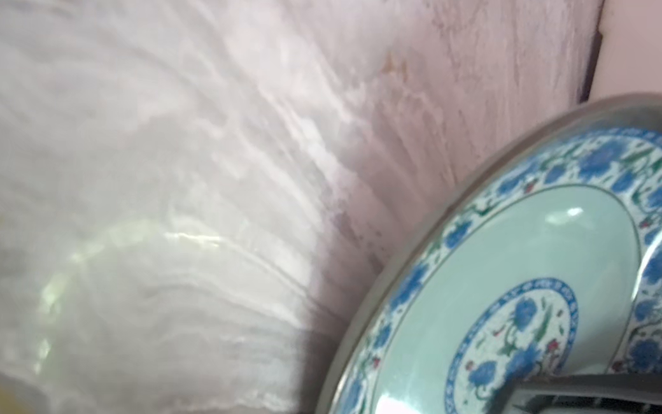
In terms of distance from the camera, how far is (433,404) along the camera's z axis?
0.405 ft

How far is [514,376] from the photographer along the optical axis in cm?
14.1

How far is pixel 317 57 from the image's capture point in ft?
0.249

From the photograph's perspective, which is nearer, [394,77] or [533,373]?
[394,77]

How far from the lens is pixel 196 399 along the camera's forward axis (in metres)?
0.064

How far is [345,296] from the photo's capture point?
0.318 ft

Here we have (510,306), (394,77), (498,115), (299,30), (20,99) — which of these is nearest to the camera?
(20,99)

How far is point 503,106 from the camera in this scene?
0.165 metres

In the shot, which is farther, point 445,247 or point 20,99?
point 445,247

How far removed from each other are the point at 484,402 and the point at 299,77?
0.378 feet

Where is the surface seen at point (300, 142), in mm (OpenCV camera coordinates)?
(-6, -10, 76)

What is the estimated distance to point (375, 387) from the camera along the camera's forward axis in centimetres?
10.6

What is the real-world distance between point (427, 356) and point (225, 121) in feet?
0.277

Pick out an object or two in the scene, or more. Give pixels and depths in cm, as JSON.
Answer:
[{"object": "plate", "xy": [515, 349], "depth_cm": 13.5}]

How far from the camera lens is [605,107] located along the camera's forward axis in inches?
3.89

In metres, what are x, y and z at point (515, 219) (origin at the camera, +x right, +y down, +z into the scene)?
(0.047, 0.004, 0.114)

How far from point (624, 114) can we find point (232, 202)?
3.62 inches

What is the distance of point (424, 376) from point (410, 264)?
0.048 m
